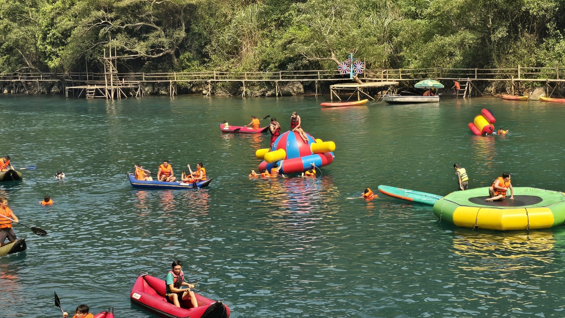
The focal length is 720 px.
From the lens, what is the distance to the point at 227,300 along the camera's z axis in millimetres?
19692

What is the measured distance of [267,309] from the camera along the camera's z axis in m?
19.0

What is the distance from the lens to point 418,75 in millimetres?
74490

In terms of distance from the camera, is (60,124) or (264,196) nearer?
(264,196)

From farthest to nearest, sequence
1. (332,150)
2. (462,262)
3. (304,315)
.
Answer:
(332,150), (462,262), (304,315)

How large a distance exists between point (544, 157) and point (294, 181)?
43.2 ft

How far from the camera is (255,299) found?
19.7 m

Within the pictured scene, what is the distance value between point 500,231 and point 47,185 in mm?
22173

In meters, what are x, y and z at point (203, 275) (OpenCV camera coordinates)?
(-2.35, 3.47, 21.68)

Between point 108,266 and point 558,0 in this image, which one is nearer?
point 108,266

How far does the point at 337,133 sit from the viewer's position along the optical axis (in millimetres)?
49388

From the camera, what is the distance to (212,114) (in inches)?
2572

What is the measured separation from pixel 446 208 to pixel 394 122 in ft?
93.8

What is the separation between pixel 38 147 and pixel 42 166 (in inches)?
330

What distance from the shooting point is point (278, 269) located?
71.8 feet

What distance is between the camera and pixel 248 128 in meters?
51.4

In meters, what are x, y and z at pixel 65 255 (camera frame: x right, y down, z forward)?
(-7.20, 3.19, 24.27)

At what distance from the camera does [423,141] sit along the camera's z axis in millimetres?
43842

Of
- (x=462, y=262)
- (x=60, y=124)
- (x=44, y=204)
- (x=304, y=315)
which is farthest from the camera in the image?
(x=60, y=124)

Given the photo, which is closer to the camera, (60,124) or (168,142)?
(168,142)

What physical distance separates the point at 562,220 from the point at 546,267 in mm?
4095

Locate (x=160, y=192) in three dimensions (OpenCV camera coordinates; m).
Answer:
(-5.62, 1.53, 33.40)

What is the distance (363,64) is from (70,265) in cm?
5609
